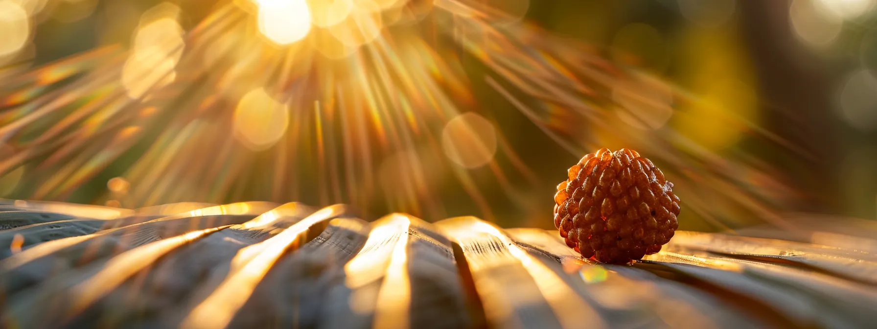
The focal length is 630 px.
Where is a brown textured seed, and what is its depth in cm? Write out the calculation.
Pixel: (615, 207)
Endpoints: (554, 201), (678, 213)
Span in pixels = √((678 − 554)² + (213 − 201)²) = 125 px
Physical span ≈ 2.1 cm
Distance from the camera = focal length × physical span ÷ span in pixels = 630 × 2.1 ÷ 125 = 10.6 cm
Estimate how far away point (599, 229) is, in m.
0.10
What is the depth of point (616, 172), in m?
0.11
